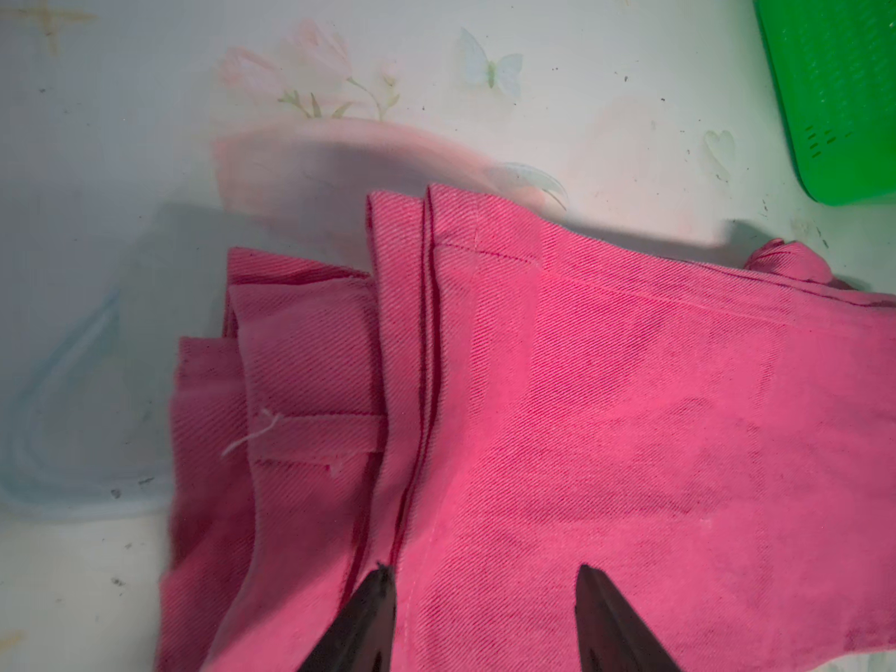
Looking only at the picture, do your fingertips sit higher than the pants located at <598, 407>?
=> No
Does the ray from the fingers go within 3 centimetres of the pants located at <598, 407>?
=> No
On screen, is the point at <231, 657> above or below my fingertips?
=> Below
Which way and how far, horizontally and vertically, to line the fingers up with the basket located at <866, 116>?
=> Right by 28.1 centimetres and up by 11.2 centimetres
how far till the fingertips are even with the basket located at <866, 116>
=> Approx. 26.0 centimetres
